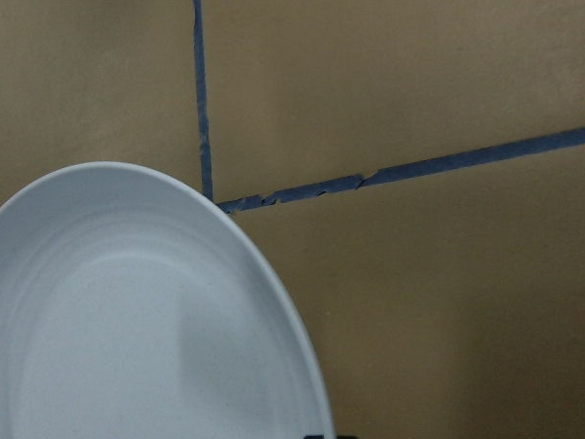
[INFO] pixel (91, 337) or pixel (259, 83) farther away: pixel (259, 83)
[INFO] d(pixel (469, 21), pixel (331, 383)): 25.5 cm
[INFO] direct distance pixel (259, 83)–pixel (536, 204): 21.9 cm
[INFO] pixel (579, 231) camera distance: 25.1 cm
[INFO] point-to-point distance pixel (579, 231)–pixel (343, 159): 15.0 cm
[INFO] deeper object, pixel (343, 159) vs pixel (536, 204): pixel (343, 159)
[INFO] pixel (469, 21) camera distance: 29.5 cm
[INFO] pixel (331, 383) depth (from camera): 29.6 cm
